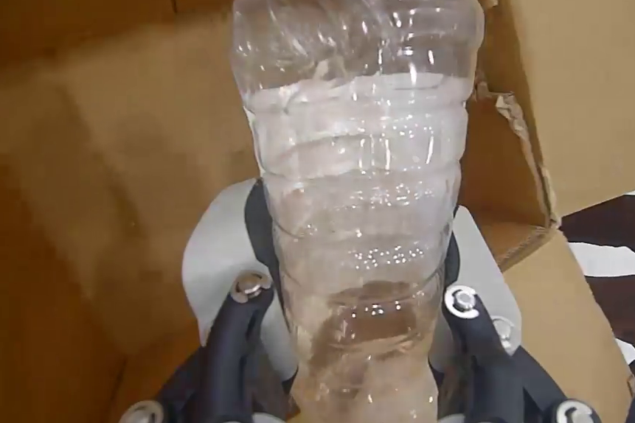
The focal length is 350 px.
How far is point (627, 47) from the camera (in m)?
0.205
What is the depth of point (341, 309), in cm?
10.1
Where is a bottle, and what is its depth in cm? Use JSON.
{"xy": [356, 35], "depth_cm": 7.8}
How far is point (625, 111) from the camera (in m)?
0.216
